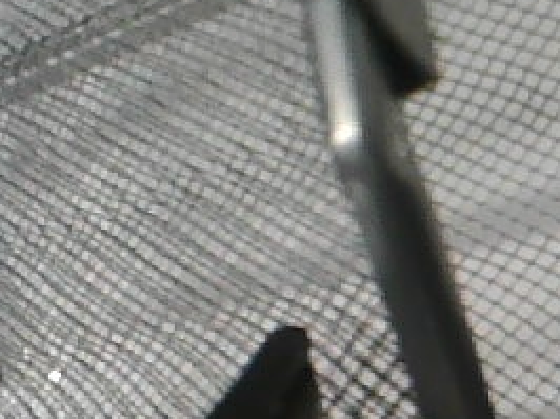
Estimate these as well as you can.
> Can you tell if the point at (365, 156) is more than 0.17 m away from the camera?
No
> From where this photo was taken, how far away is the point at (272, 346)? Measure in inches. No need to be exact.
4 in
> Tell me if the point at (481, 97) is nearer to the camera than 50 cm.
Yes
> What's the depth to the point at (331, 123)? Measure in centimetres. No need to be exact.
8 cm
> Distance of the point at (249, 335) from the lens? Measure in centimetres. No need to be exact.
27 cm
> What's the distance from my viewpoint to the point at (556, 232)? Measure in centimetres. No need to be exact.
22 cm
